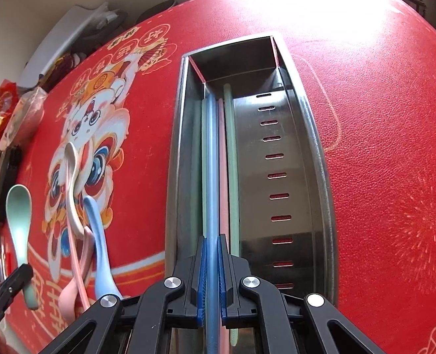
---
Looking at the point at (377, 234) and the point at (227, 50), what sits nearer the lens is the point at (377, 234).
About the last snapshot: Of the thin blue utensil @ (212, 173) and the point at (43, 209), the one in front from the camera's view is the thin blue utensil @ (212, 173).
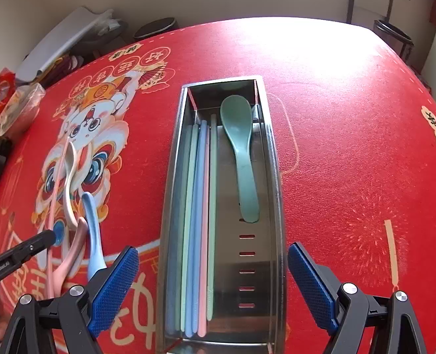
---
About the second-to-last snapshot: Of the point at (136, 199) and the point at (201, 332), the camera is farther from the point at (136, 199).
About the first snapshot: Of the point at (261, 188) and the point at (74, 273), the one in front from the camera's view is the point at (261, 188).
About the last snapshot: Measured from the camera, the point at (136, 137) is 26.2 cm away.
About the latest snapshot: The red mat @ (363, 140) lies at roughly 20.4 cm from the camera.
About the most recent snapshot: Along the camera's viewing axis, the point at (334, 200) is 18.0 cm out.
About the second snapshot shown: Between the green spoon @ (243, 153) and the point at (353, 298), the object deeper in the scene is the green spoon @ (243, 153).
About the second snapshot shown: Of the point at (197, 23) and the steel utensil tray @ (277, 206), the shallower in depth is the steel utensil tray @ (277, 206).
